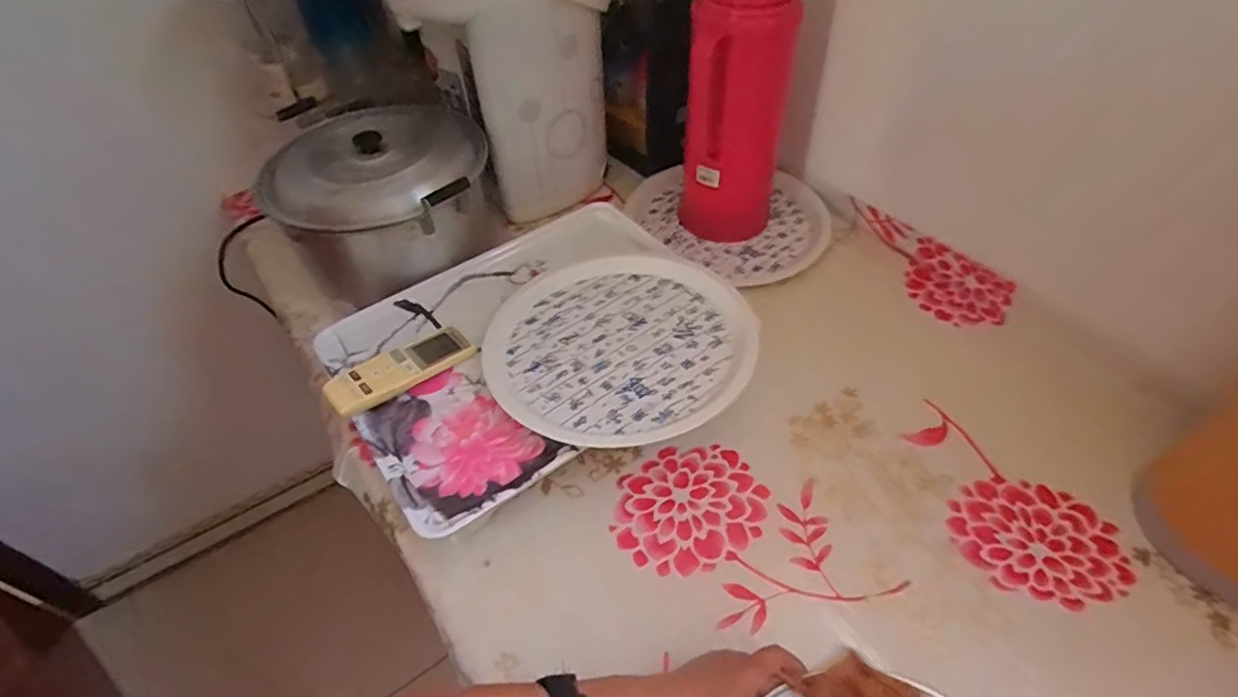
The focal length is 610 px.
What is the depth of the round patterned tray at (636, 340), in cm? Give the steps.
Edge pixels: (479, 347), (759, 347)
Actual span across the line of sight ≈ 31.4 cm
Span in the image = 759 - 479 = 280 px
Distance from the camera = focal length · actual span / span in the image = 610 · 31.4 / 280 = 68.4 cm
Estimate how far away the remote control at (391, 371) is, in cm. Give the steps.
Edge pixels: (328, 401), (467, 338)
Actual span across the line of sight ≈ 16.4 cm
Span in the image = √((467 - 328)² + (401 - 338)²) = 153 px
Distance from the camera = focal length · actual span / span in the image = 610 · 16.4 / 153 = 65.4 cm
